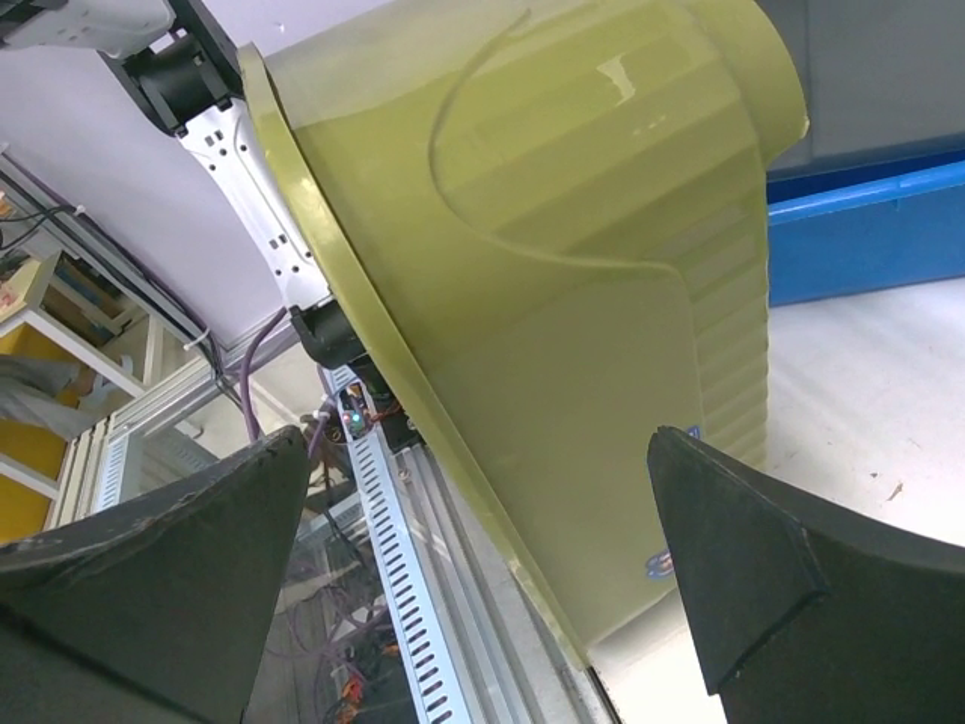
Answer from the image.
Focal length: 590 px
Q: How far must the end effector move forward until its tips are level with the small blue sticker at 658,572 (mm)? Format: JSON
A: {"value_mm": 39}
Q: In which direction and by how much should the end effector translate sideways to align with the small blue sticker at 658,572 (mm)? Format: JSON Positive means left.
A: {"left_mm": -99}
